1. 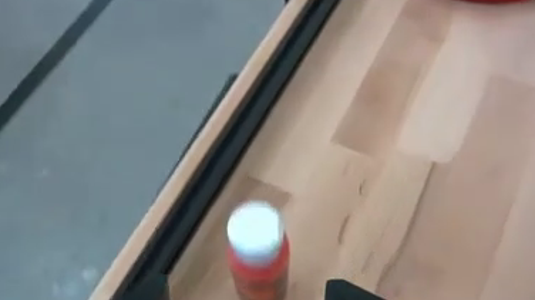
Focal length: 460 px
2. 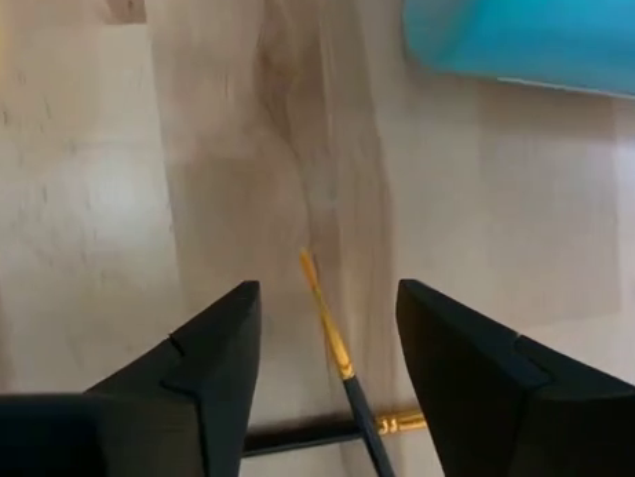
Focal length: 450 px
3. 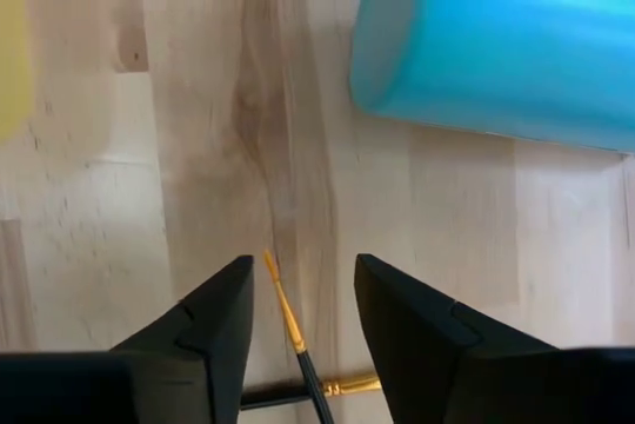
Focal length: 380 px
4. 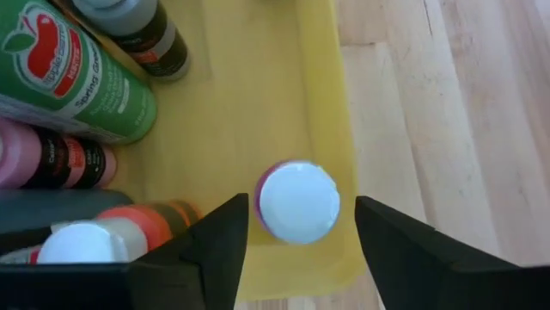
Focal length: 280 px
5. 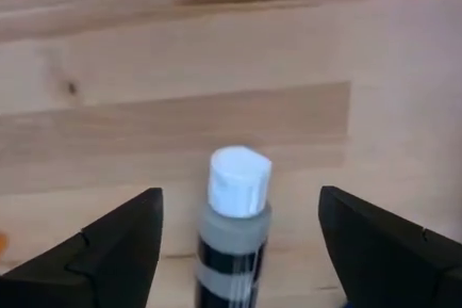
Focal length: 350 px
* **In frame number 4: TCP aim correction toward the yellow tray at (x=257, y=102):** left 2.5 cm; up 2.4 cm
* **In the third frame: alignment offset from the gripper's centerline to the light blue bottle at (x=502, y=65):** right 4.5 cm; up 5.6 cm
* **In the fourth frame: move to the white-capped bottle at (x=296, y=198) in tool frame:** left 0.3 cm; up 0.6 cm; back 0.3 cm
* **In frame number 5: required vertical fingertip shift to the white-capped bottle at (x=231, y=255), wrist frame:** down 4.6 cm
